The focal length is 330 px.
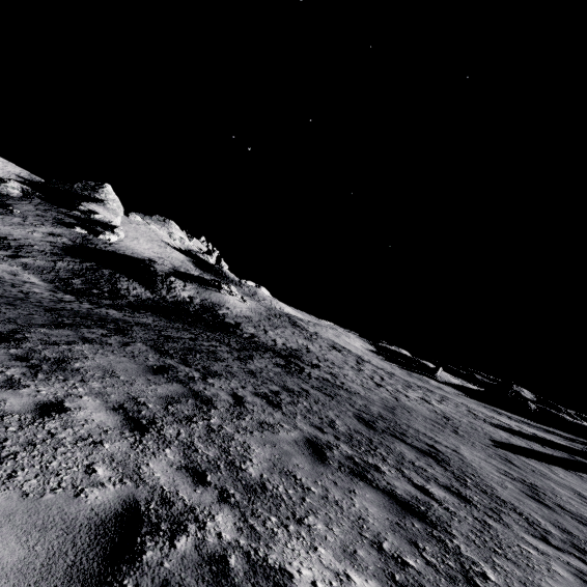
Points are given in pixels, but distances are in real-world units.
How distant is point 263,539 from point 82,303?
753 inches

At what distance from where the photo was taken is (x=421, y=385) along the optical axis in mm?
36248

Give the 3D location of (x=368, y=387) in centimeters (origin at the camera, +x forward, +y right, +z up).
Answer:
(1785, 402, -510)

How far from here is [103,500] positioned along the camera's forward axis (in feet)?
8.62

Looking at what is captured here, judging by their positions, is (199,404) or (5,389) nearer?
(5,389)

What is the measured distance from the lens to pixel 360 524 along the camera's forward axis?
3.84 m

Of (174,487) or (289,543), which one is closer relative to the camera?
(289,543)

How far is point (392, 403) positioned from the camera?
590 inches

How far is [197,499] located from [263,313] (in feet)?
133

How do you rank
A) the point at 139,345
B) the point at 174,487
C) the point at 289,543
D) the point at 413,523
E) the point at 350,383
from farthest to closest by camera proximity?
the point at 350,383, the point at 139,345, the point at 413,523, the point at 174,487, the point at 289,543

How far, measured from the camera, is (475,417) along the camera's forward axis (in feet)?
71.7

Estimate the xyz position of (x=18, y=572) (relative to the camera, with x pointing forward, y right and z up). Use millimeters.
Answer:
(1750, -1533, -1560)

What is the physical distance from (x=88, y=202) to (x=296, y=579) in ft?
259

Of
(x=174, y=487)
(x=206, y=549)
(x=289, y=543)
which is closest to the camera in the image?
(x=206, y=549)

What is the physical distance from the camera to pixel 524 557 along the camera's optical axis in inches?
175

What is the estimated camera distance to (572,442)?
98.5 feet

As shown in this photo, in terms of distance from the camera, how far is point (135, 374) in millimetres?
6690

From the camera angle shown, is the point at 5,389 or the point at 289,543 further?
the point at 5,389

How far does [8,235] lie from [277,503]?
41.6 metres

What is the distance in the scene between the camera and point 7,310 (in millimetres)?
9196

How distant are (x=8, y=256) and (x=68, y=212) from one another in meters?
38.5

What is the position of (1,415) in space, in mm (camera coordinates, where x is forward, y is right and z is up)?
(3342, -3067, -1288)

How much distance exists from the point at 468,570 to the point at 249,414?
4135 millimetres
